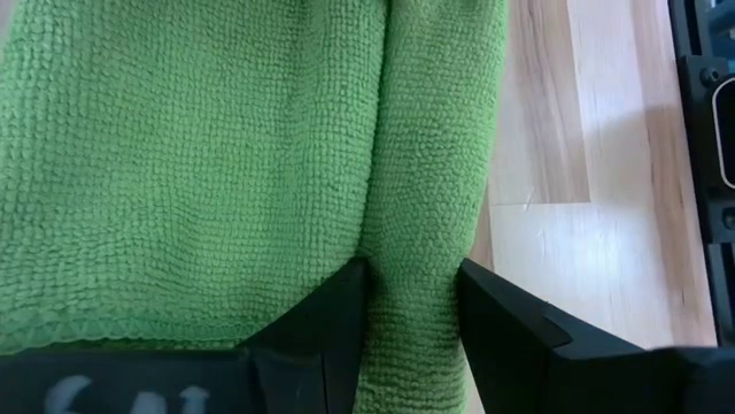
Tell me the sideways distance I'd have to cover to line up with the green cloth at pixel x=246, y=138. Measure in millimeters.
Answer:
Left 45 mm
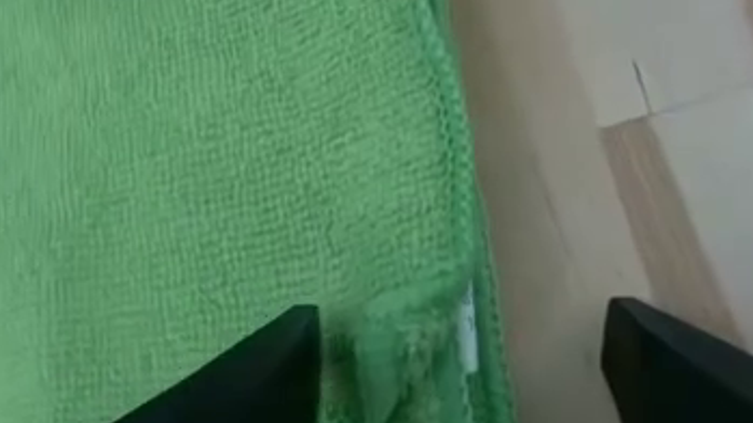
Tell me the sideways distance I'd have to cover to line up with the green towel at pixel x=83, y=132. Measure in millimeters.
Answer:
Left 71 mm
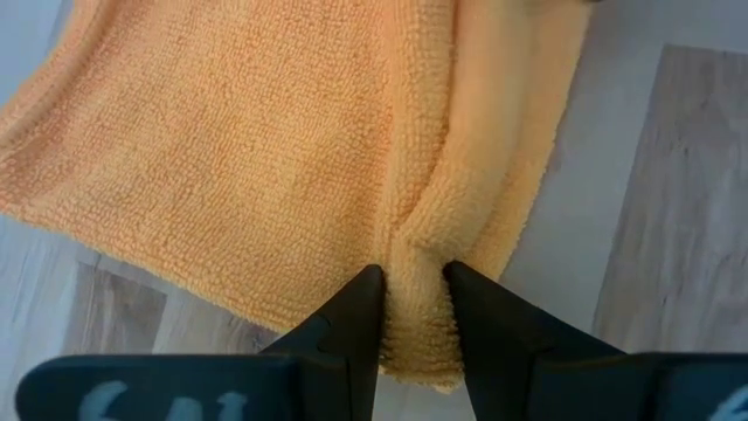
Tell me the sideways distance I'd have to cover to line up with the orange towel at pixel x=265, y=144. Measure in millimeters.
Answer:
Left 46 mm
